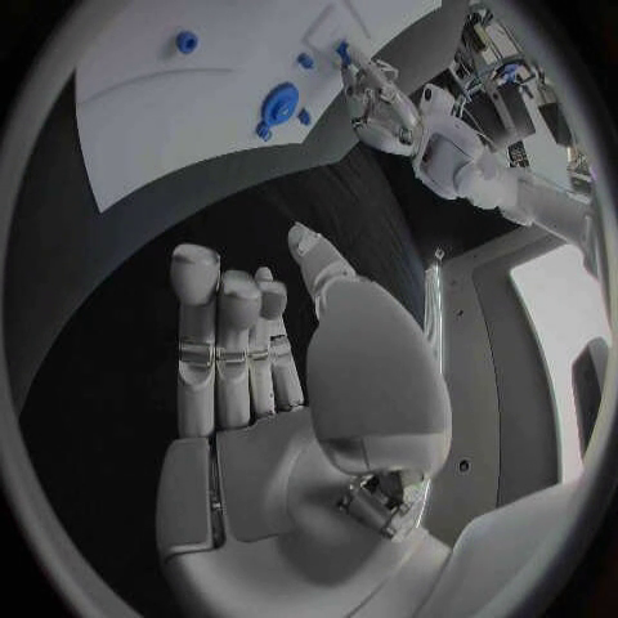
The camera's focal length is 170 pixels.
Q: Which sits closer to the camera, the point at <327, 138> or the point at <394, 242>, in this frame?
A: the point at <327, 138>
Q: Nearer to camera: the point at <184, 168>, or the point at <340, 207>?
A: the point at <184, 168>
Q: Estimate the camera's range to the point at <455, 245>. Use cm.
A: approximately 218.7 centimeters
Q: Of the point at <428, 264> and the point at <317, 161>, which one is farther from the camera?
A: the point at <428, 264>
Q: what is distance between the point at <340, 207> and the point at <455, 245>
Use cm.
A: approximately 250.6 centimeters
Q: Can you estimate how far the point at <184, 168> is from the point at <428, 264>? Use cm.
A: approximately 341.3 centimeters
